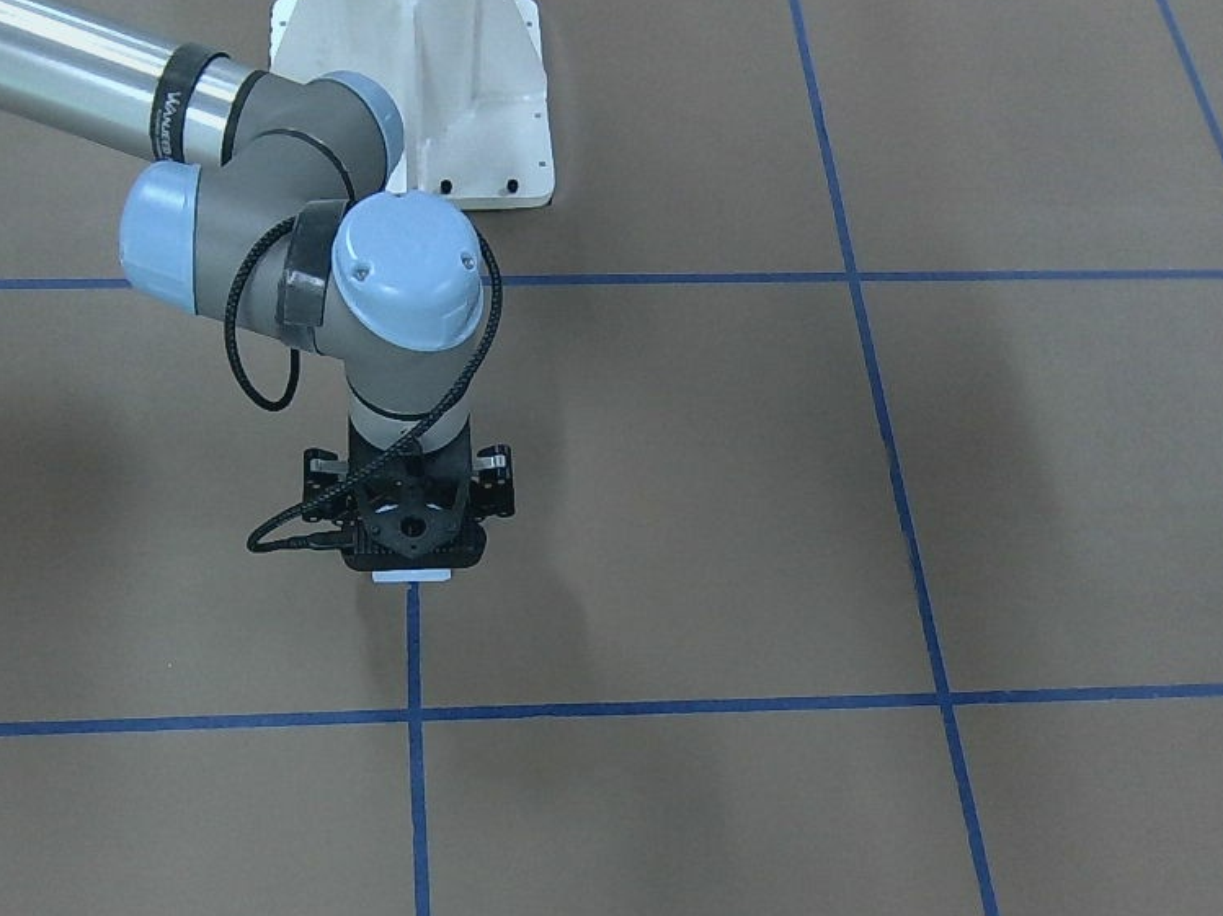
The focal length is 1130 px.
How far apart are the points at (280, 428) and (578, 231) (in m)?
0.334
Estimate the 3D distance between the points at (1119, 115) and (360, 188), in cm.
86.7
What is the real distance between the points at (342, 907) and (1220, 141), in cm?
111.1
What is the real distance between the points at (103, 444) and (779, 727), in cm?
57.8
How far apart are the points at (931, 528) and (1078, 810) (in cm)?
24.1
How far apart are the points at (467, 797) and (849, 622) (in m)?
0.329
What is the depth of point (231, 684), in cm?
83.8
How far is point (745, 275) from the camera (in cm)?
101.4
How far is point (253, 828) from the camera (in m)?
0.790
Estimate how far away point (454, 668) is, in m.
0.846
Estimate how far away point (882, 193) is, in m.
1.067
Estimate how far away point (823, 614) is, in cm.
88.2
